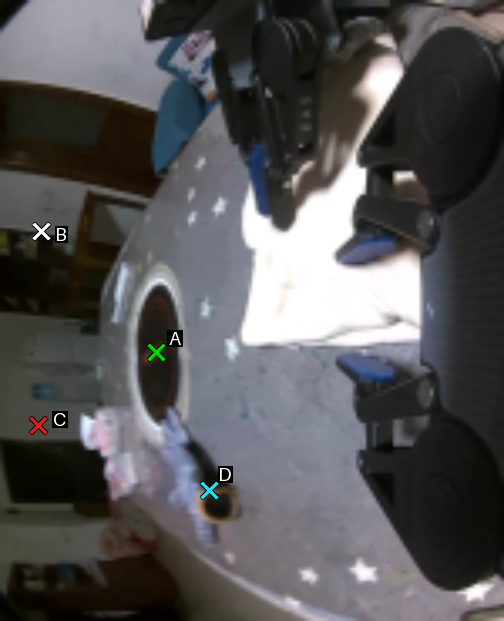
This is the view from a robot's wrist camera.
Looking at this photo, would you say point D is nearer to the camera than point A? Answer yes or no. Yes
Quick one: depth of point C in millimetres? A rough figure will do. About 3066 millimeters
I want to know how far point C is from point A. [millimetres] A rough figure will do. About 4651 millimeters
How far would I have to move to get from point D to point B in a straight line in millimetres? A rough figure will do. About 3193 millimeters
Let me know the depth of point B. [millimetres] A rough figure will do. About 2186 millimeters
